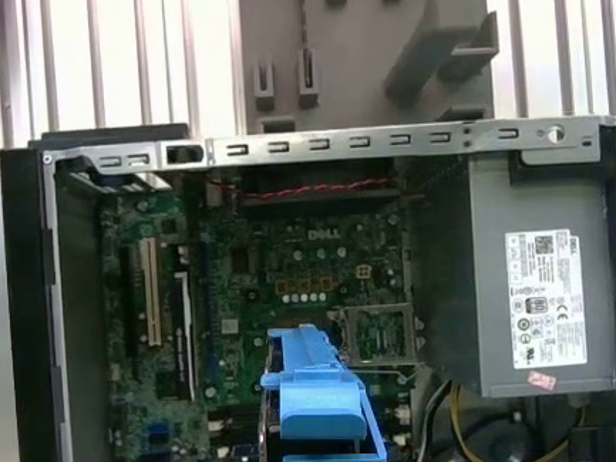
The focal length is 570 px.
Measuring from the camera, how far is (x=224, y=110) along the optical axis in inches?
19.16

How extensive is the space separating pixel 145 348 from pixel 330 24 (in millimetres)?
310

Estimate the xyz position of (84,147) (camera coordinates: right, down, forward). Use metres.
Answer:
(-0.122, -0.046, 0.306)

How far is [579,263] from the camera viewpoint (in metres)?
0.328

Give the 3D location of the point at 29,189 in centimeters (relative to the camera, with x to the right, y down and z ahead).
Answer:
(-15.1, -2.2, 29.9)

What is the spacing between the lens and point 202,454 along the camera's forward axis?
43.7 centimetres

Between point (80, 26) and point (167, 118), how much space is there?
4.31 inches

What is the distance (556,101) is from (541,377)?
0.277 m

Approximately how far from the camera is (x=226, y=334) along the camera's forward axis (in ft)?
1.485

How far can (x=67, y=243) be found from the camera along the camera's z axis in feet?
1.133

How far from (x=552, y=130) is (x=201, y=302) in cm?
25.9

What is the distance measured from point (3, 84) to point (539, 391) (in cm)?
47.6

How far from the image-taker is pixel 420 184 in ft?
1.390

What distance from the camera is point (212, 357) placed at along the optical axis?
447 millimetres

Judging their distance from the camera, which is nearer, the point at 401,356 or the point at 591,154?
the point at 591,154

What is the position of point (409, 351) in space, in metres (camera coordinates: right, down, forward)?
(0.078, 0.094, 0.436)

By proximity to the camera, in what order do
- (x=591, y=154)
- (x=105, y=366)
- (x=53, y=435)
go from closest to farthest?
1. (x=53, y=435)
2. (x=591, y=154)
3. (x=105, y=366)

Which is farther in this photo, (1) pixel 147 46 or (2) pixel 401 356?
(1) pixel 147 46

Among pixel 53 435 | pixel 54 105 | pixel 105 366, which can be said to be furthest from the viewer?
pixel 54 105

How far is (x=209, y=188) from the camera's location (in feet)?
1.416

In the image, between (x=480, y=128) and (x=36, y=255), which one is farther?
(x=480, y=128)

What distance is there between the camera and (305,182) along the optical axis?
1.049 ft

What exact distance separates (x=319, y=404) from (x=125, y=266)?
0.360 m
